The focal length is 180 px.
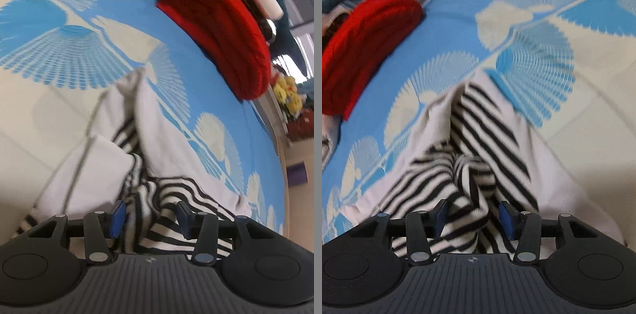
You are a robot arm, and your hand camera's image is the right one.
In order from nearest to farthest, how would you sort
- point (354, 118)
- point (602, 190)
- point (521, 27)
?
point (602, 190) → point (521, 27) → point (354, 118)

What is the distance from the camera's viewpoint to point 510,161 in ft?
0.590

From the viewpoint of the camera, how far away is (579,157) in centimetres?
16.4

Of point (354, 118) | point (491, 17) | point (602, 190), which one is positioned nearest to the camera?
point (602, 190)

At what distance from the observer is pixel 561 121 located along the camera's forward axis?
183 millimetres

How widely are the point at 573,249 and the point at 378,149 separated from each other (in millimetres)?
431

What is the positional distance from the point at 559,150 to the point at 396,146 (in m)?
0.300

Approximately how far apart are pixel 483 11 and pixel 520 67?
0.755 ft

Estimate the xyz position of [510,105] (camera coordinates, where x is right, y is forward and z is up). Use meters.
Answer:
(0.034, 0.191, 0.056)

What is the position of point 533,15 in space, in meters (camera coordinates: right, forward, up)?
(0.100, 0.241, 0.255)

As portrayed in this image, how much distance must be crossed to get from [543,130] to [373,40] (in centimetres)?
62.8

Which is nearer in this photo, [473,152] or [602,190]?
[602,190]

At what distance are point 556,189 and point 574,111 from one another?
88mm

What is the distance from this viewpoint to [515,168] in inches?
6.95

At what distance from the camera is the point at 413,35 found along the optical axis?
1.596 feet

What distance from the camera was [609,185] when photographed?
14.0 cm

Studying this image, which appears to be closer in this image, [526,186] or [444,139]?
[526,186]

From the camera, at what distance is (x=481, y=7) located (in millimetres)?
327

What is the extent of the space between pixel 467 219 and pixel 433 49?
40.4 cm

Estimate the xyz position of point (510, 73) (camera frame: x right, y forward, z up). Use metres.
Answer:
(0.045, 0.237, 0.118)

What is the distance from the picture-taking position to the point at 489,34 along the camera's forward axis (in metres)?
0.285

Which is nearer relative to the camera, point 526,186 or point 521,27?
point 526,186

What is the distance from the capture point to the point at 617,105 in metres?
0.150
